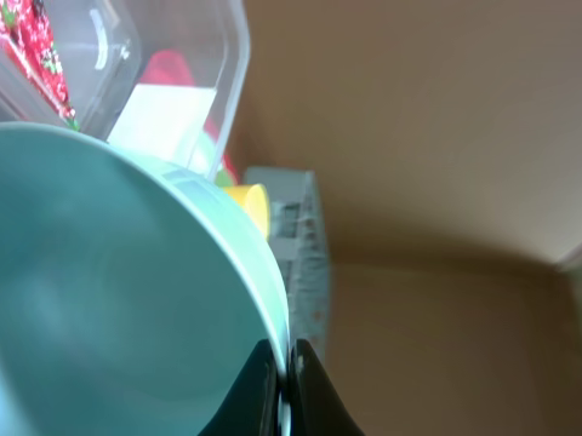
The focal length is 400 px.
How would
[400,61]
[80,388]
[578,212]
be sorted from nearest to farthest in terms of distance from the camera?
1. [80,388]
2. [400,61]
3. [578,212]

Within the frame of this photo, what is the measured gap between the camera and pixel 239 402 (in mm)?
63

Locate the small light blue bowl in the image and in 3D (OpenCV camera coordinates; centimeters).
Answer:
(68, 279), at (-7.2, 2.0, 12.6)

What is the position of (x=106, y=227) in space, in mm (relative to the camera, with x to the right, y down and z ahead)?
(-57, 3, 120)

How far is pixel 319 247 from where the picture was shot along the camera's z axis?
34.70 inches

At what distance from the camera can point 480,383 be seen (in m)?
0.971

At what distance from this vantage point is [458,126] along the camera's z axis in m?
0.666

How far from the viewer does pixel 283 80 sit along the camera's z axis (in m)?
0.642

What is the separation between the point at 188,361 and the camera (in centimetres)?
13.3

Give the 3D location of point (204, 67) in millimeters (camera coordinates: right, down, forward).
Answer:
(-62, -107, 279)

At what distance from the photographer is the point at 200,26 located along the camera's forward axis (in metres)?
0.282

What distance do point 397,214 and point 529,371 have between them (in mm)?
514

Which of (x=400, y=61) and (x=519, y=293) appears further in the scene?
(x=519, y=293)

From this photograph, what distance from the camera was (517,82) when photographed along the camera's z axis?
576mm

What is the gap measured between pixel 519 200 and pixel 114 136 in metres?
0.799

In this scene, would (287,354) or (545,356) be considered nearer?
(287,354)

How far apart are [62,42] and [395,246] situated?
36.21 inches

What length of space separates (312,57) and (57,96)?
44.0cm
